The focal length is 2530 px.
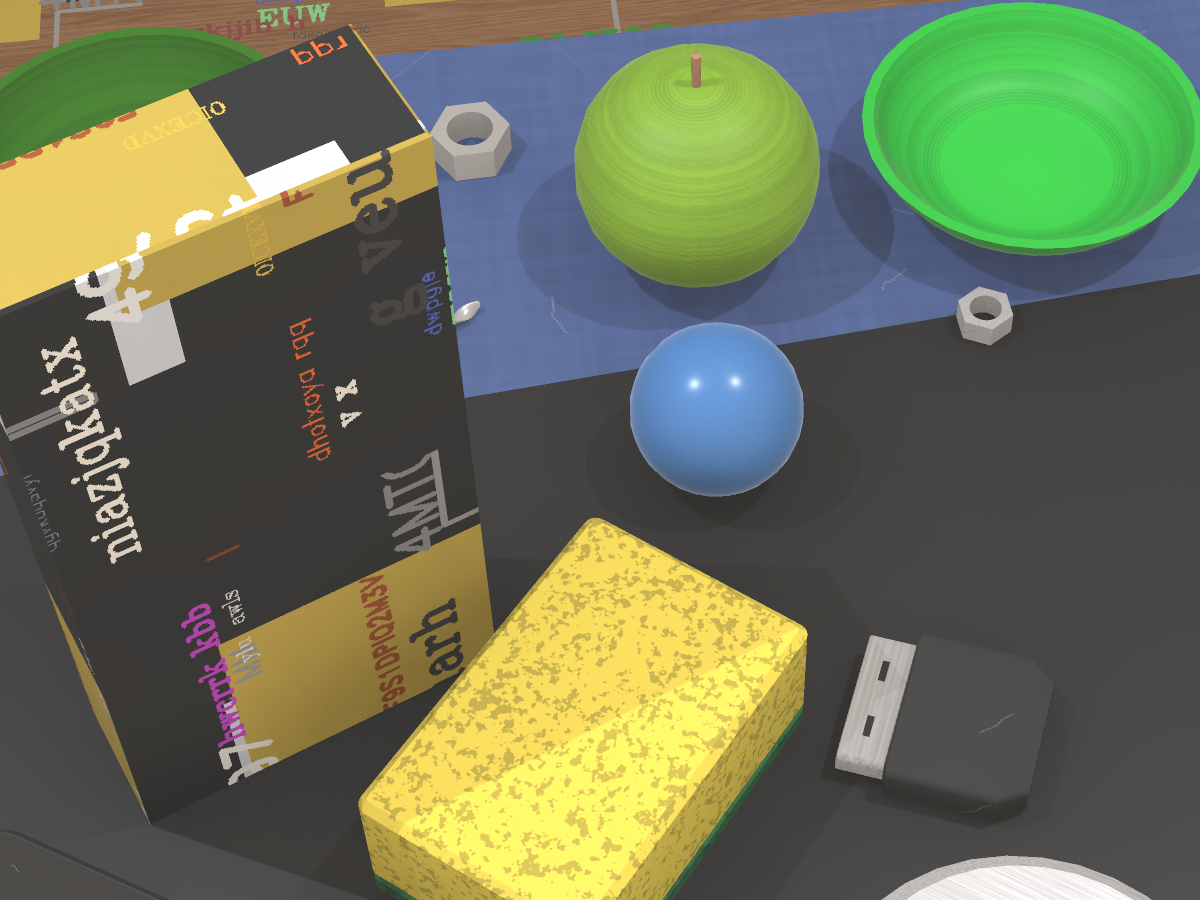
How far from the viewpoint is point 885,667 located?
0.59 meters

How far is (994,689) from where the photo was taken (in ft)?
1.92

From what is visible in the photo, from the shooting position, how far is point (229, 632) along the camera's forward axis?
21.42 inches

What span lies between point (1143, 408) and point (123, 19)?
3.667 ft

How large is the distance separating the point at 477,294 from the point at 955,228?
0.13m

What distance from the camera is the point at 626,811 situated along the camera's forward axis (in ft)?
1.76

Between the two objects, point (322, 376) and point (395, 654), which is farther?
point (395, 654)

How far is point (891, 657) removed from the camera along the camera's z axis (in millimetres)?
593

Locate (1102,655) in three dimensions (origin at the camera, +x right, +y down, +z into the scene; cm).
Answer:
(11.9, 4.9, 60.2)

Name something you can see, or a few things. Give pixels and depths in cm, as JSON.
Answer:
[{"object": "ball", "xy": [716, 409], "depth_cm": 60.2}, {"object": "nut", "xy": [986, 305], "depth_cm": 66.4}]

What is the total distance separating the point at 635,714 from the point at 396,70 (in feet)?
0.82

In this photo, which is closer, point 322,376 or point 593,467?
point 322,376

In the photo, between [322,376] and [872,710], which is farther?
[872,710]

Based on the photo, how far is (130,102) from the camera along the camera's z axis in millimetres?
697

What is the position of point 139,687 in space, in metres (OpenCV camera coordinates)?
(-0.099, 0.051, 0.542)

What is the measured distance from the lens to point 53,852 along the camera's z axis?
0.57 m

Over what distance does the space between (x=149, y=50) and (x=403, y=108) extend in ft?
0.80

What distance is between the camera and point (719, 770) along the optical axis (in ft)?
1.81
